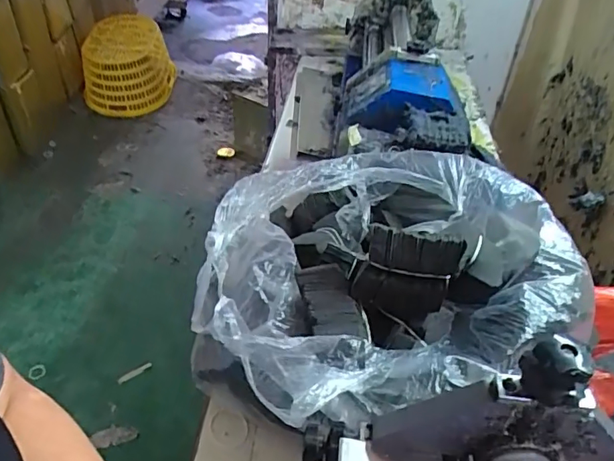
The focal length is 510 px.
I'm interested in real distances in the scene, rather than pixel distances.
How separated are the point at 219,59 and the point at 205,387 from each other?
6.846 ft

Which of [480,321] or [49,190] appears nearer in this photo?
[480,321]

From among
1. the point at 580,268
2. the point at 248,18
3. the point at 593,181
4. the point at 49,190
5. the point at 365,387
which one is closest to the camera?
the point at 365,387

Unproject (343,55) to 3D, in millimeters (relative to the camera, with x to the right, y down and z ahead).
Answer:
(91, -438, 1288)

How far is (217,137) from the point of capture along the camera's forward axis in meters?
2.15

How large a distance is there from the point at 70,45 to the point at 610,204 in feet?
6.51

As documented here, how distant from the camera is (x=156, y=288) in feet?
5.41

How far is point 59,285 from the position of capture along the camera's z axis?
157.9 cm

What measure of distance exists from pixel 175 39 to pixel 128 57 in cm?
52.7

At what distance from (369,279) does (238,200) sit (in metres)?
0.22

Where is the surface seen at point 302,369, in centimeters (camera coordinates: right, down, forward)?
(-0.4, 13.5, 49.4)

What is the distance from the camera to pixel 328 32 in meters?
1.37

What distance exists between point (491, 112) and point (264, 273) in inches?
53.85

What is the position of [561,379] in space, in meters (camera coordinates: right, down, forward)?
(0.175, 0.103, 0.348)

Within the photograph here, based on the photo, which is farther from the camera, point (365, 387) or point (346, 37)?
point (346, 37)

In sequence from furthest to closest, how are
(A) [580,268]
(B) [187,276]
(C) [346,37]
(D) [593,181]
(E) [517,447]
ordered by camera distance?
1. (B) [187,276]
2. (C) [346,37]
3. (D) [593,181]
4. (A) [580,268]
5. (E) [517,447]

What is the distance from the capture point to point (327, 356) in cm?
49.3

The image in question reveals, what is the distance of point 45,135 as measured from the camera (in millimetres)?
1979

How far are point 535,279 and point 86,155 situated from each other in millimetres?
1891

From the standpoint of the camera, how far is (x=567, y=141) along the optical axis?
47.28 inches

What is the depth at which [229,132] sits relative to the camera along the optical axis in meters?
2.16

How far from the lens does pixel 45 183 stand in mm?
1884

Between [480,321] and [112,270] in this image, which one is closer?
[480,321]
